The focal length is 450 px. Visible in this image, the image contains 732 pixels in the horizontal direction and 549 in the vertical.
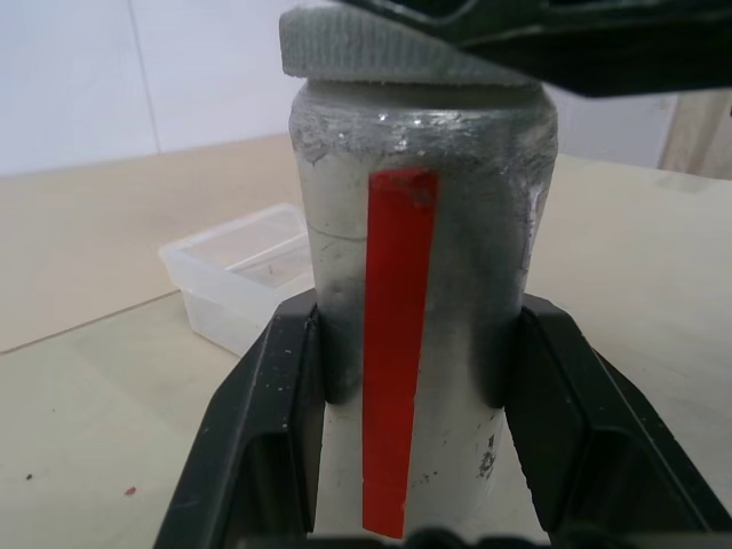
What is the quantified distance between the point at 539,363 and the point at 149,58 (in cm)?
62.9

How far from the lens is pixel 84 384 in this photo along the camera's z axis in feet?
0.623

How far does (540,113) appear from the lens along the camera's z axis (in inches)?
2.47

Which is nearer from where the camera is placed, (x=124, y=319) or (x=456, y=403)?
(x=456, y=403)

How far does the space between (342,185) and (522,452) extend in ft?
0.188

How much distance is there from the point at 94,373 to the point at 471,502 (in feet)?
0.575

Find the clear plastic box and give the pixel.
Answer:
(246, 269)

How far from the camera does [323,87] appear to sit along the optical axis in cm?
6.4

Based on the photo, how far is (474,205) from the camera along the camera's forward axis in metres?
0.062

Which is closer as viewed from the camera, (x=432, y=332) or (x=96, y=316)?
(x=432, y=332)

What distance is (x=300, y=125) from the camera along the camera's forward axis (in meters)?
0.067

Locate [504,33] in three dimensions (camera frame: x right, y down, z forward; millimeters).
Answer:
(17, -29, 54)

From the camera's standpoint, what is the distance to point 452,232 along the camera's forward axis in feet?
0.206

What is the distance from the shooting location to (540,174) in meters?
0.066

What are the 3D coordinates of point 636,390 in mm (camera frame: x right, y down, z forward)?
(40, 17, 66)

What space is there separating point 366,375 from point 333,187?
30mm

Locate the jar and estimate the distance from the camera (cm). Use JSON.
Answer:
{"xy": [402, 286], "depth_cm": 6.5}

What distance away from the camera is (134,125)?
1.858ft
